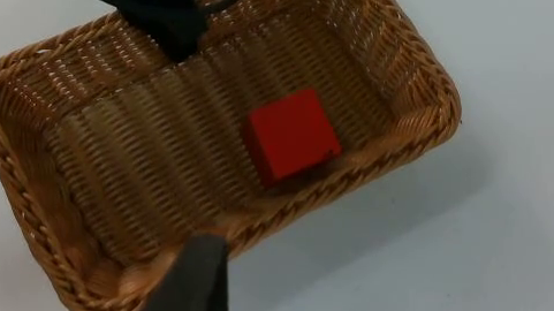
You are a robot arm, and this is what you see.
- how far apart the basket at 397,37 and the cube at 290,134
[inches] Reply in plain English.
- The 3D distance between the basket at 397,37 and the cube at 290,134 comes to 4.5 in.
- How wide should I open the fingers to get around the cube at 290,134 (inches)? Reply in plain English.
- A gripper closing on the cube at 290,134 needs an opening of about 2.3 in.
